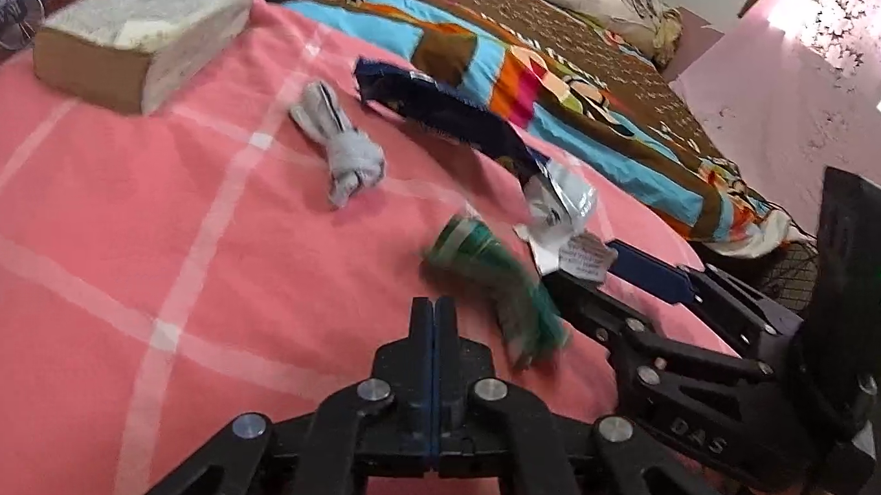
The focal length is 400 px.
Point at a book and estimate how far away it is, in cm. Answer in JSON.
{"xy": [120, 49], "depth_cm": 12.4}
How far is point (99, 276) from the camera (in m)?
0.093
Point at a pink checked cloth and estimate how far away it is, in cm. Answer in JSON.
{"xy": [127, 286], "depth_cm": 9.7}
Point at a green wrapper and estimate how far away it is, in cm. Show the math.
Location: (465, 248)
Edge pixels: (444, 226), (552, 352)
Span in pixels = √((552 − 444)² + (352 − 226)²) = 166 px
Actual span ≈ 6.4 cm
Distance from the camera = focal length × actual span / span in pixels = 400 × 6.4 / 166 = 15.4 cm
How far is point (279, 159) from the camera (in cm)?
16.2
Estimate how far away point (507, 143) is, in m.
0.190
